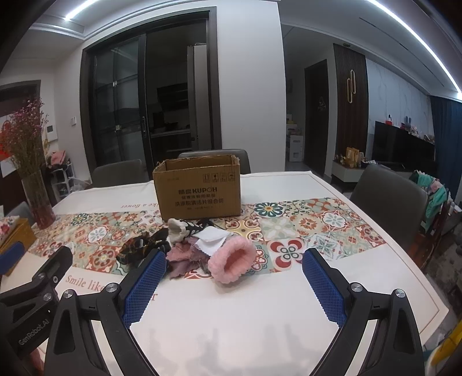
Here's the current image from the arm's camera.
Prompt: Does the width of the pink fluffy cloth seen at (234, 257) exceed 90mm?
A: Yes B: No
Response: B

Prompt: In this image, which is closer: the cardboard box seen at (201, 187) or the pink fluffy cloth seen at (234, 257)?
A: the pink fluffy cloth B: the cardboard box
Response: A

